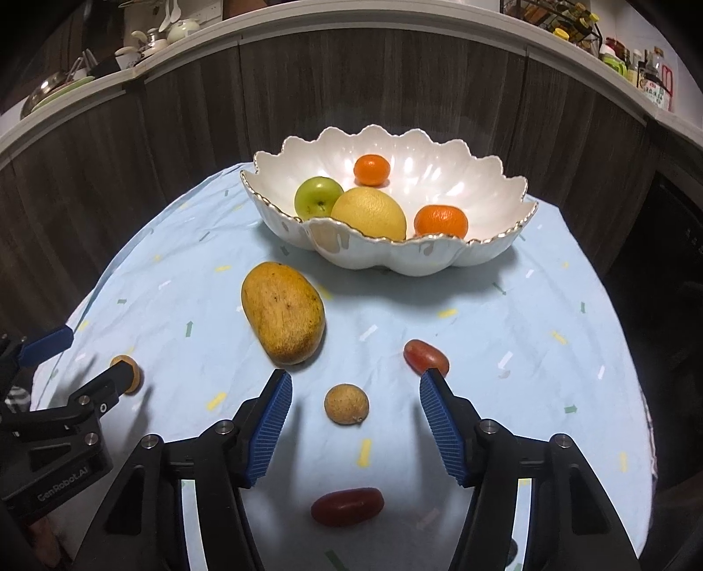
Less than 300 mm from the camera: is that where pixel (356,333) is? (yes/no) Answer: yes
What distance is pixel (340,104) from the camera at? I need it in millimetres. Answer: 438 mm
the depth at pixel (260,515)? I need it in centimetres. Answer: 9.7 cm
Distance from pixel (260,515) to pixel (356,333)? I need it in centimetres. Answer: 12.6 cm
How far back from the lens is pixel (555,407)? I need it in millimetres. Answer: 131 mm
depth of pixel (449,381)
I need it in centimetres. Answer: 15.2 cm
